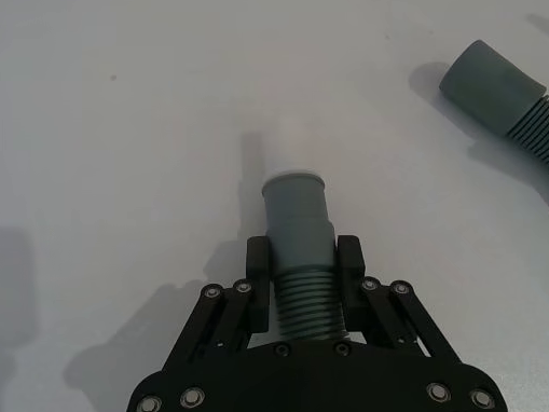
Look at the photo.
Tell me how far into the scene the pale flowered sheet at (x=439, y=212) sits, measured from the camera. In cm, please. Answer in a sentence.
I don't see any pale flowered sheet in this image.
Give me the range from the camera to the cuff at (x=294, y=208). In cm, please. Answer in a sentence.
The cuff at (x=294, y=208) sits 16.0 centimeters from the camera.
